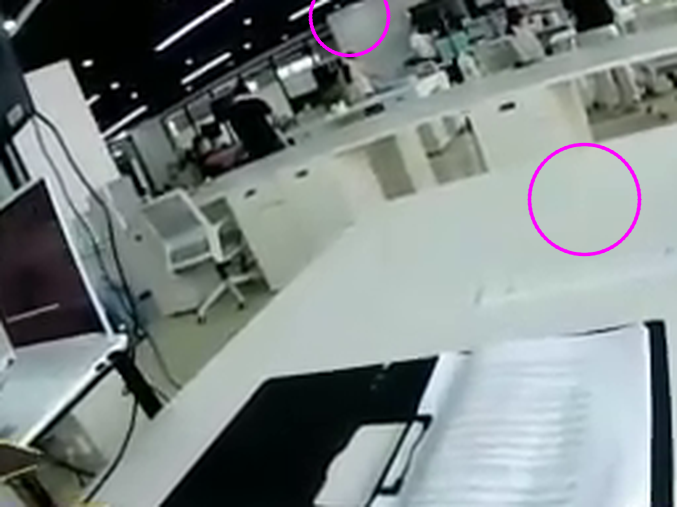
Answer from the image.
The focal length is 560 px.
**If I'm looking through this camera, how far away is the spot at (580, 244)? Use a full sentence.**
Along the camera's viewing axis, the spot at (580, 244) is 0.7m out.

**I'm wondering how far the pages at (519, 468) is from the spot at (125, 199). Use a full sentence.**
In the real scene, the spot at (125, 199) and the pages at (519, 468) are separated by 3.8m, point to point.

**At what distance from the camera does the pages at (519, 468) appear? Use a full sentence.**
From the lens, the pages at (519, 468) are about 0.4m away.

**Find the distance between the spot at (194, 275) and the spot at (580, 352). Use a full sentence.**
The actual distance between the spot at (194, 275) and the spot at (580, 352) is close to 3.4m.

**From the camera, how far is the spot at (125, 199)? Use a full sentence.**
The estimated depth of the spot at (125, 199) from the camera is 3.7m.

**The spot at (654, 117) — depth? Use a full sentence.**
The camera's distance to the spot at (654, 117) comes out to 3.7m.

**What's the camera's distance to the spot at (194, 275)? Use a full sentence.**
The depth of the spot at (194, 275) is 3.6m.

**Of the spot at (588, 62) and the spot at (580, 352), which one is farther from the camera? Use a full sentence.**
Measured from the camera, the farther of the spot at (580, 352) and the spot at (588, 62) is the spot at (588, 62).

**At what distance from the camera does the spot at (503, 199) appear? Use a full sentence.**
As far as I can tell, the spot at (503, 199) is 1.0m from the camera.

